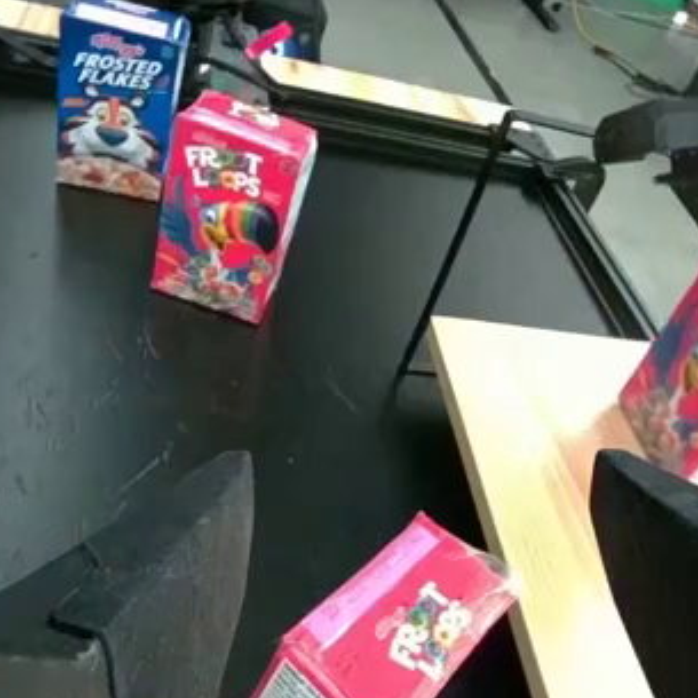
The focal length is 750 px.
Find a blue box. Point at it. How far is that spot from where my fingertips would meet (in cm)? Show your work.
Where the fingertips would meet: pixel (444, 492), depth ≈ 10.9 cm
Blue box: pixel (124, 40), depth ≈ 46.2 cm
Ahead = object depth − fingertip depth = 46.2 − 10.9 = 35.3 cm
Right of the fingertips ≈ -16.4 cm
Down from the fingertips ≈ -22.1 cm
Distance = √(ahead² + right² + down²) = √(35.3² + (-16.4)² + (-22.1)²) = 44.8 cm
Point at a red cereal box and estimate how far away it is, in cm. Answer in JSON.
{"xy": [378, 646], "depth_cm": 20.9}
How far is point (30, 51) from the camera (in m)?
0.601
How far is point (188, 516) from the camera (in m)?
0.083
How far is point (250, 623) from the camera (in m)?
0.334
